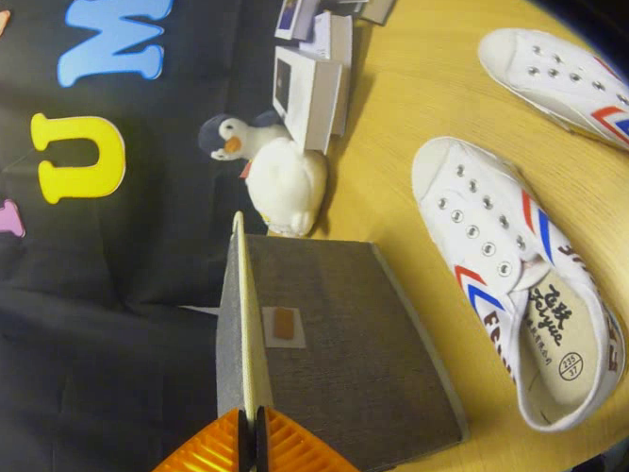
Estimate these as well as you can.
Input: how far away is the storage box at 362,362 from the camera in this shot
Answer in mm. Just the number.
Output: 202
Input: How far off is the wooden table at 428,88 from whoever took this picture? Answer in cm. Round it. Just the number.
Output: 27
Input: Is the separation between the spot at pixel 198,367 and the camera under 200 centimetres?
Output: Yes
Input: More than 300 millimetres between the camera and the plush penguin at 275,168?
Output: Yes
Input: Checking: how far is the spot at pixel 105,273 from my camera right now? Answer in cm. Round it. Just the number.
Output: 95
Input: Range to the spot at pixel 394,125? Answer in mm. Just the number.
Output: 341
